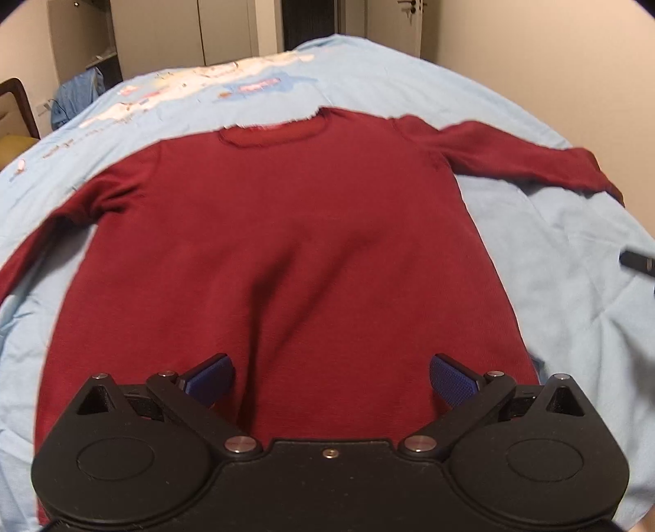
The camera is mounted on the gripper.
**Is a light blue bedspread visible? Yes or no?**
Yes.

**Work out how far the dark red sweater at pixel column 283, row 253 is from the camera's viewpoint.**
21.0 centimeters.

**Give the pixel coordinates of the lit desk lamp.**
This image doesn't seem to have a lit desk lamp in it.

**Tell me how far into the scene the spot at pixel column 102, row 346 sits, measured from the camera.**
17.9 centimeters.

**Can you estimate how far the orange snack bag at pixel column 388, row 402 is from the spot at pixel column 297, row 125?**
I can't see the orange snack bag here.

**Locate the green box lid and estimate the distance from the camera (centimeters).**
This photo doesn't show any green box lid.

